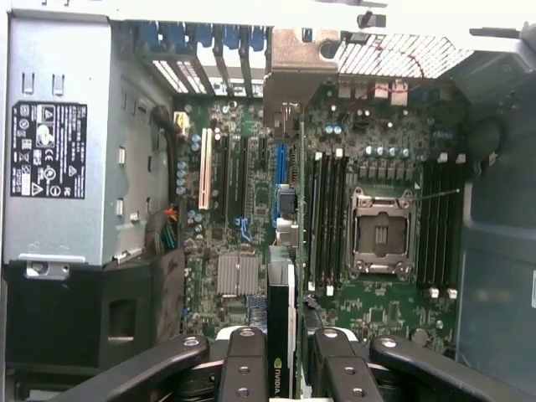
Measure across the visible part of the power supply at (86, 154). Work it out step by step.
Actual size ≈ 16.1 cm
Edge pixels: (82, 263), (92, 23)
Apparent size = √((92 - 82)² + (263 - 23)²) = 240 px
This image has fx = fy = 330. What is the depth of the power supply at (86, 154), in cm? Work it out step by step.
Distance from the camera = focal length · actual size / apparent size = 330 · 16.1 / 240 = 22.1 cm
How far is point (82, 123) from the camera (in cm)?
22.0
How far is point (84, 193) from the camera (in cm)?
22.1
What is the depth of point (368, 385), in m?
0.076
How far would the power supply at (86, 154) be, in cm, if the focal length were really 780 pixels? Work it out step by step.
Distance from the camera = focal length · actual size / apparent size = 780 · 16.1 / 240 = 52.3 cm
